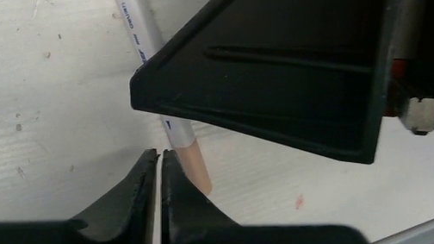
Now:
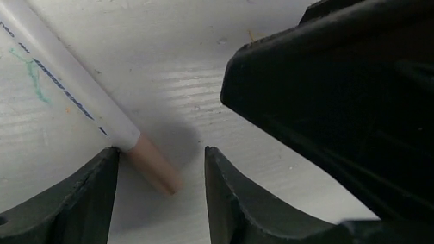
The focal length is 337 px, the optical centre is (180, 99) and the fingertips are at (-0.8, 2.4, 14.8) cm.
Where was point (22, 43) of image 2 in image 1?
[136, 34]
